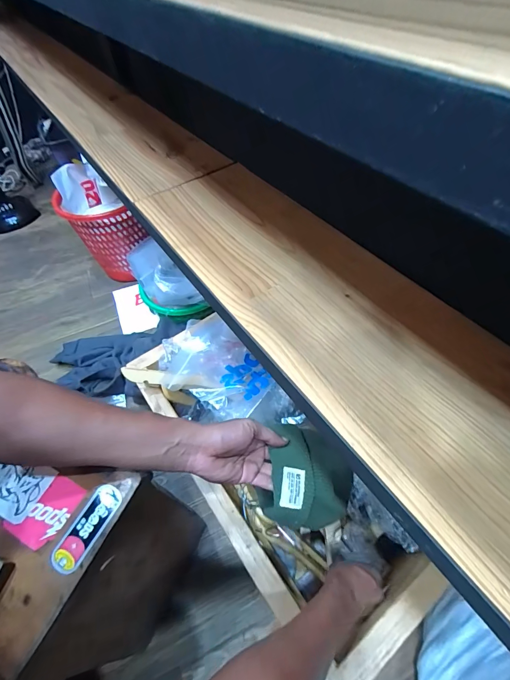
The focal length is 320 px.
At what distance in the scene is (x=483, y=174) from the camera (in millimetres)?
81

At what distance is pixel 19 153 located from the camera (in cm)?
181.9

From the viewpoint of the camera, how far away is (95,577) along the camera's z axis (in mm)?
384

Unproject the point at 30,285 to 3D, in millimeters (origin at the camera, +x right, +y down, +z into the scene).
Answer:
(-918, -221, 1320)

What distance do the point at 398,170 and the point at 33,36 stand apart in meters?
1.768

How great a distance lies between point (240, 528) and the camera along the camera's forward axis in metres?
0.511

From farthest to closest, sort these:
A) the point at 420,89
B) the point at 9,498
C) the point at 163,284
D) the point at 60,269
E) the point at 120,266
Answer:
the point at 60,269 > the point at 120,266 > the point at 163,284 > the point at 9,498 > the point at 420,89

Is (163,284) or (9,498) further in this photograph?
(163,284)

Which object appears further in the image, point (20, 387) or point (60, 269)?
point (60, 269)

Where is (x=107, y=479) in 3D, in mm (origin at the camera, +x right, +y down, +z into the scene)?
(-179, 170, 393)

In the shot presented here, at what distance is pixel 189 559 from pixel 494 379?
72.9cm

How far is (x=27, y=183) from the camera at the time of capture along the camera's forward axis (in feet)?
6.149

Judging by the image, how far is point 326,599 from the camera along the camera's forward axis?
1.320 ft

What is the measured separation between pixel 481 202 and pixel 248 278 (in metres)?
0.302

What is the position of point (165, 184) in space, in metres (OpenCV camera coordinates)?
(-0.144, -0.249, 0.517)

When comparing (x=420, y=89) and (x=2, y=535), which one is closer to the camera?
(x=420, y=89)

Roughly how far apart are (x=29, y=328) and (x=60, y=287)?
19.8cm

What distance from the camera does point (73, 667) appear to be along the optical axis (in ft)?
1.345

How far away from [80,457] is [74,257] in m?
1.244

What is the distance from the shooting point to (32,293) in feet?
4.188

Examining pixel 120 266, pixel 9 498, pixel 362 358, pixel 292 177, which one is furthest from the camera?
pixel 120 266

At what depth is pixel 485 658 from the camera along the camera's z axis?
19.53 inches

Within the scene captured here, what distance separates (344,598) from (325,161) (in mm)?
720
